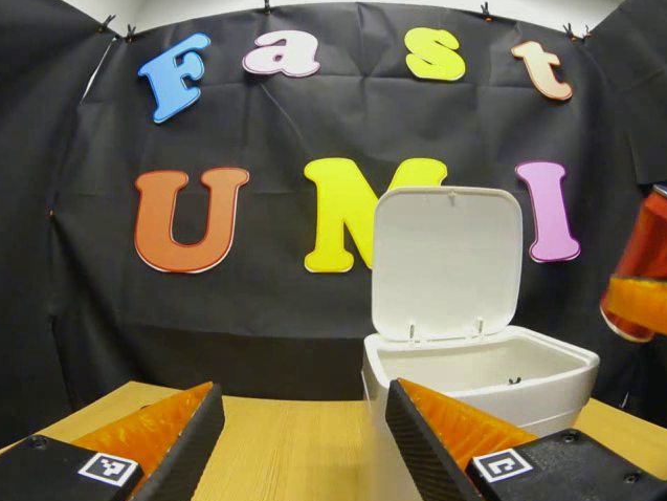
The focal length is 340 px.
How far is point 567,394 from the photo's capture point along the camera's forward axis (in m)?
0.187

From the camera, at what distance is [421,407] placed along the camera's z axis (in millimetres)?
120

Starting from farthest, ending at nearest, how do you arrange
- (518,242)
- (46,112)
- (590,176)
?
1. (590,176)
2. (46,112)
3. (518,242)

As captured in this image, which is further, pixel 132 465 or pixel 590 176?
pixel 590 176

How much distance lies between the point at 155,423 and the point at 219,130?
0.830 m

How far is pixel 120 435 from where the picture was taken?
0.080 metres

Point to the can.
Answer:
(658,256)

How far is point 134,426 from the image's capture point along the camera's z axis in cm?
8.8

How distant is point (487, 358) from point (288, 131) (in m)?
0.703

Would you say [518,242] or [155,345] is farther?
[155,345]

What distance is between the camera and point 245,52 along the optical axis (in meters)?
0.784

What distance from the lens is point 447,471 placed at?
71mm

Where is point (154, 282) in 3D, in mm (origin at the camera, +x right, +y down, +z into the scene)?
(-416, 87, 698)

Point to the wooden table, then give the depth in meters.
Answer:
(282, 492), 0.341 meters

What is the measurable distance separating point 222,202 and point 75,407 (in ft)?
2.509

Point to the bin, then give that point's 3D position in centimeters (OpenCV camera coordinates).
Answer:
(481, 376), at (17.5, 16.7, 34.0)

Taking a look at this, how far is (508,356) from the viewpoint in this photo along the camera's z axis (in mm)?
338

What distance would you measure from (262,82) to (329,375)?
851 mm

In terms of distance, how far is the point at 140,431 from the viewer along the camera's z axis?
86mm

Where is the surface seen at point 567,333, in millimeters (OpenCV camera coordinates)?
(633, 254, 716)
